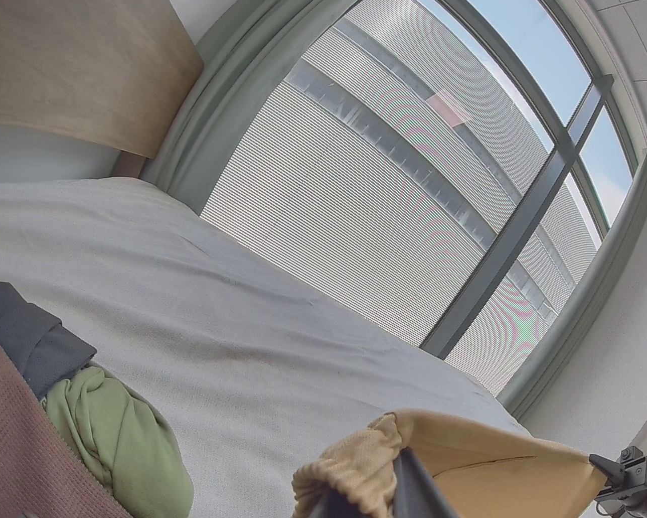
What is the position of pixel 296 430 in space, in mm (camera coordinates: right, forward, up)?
(-39, 266, -198)

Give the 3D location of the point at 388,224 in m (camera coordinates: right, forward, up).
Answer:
(0.294, 1.184, 0.167)

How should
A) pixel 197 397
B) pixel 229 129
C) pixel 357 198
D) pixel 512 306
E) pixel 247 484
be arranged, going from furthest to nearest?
pixel 512 306
pixel 357 198
pixel 229 129
pixel 197 397
pixel 247 484

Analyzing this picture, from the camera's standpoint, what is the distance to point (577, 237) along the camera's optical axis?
1.327 meters

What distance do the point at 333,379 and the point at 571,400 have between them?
78.96 inches

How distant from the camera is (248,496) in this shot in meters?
0.160

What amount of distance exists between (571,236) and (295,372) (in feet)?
6.596

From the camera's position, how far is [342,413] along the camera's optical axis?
343mm

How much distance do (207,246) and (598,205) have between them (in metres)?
2.521

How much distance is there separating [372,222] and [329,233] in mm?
203

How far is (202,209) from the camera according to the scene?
3.246 feet

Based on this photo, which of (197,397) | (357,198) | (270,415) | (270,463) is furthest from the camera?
(357,198)

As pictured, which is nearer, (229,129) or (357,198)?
(229,129)

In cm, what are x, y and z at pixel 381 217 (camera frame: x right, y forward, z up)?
(25.8, 117.4, 19.6)

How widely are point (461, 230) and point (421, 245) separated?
25.9cm

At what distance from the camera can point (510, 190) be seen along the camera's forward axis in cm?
127.2

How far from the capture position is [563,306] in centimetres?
131.2

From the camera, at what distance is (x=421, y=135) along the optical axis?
3.715ft

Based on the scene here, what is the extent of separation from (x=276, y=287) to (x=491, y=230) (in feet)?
4.080

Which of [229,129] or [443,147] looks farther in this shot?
[443,147]

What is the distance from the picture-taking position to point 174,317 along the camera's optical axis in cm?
33.5

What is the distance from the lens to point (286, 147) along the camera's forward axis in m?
1.051

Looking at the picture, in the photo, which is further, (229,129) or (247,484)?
(229,129)
